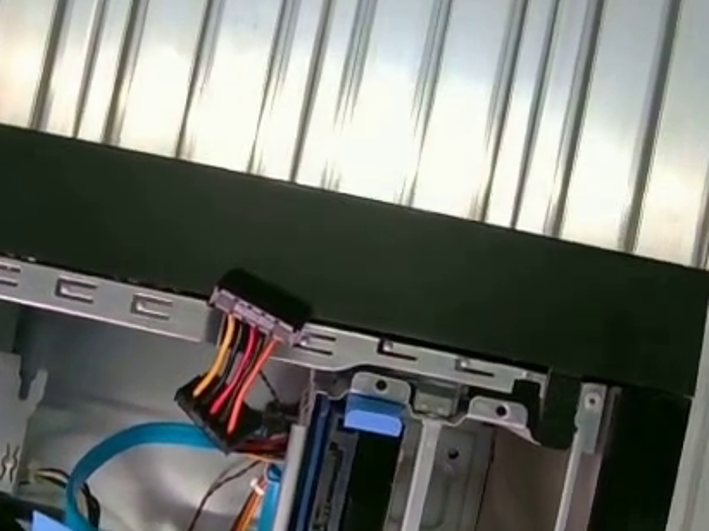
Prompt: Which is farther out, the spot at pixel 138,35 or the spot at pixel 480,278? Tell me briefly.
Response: The spot at pixel 138,35 is further.

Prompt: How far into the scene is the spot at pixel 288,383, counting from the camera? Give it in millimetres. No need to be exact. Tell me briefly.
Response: It's about 356 mm away.

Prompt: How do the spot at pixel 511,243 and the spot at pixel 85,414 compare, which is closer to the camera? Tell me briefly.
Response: The spot at pixel 511,243 is closer to the camera.

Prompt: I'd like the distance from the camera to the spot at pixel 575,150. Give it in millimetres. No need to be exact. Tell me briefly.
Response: That's 381 mm.

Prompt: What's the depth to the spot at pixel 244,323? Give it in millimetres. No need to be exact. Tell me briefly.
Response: It's about 180 mm away.

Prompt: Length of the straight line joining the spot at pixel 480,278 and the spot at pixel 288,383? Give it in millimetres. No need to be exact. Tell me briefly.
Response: 189 mm

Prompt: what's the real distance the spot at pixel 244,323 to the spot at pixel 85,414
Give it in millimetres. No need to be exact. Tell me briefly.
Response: Roughly 213 mm.

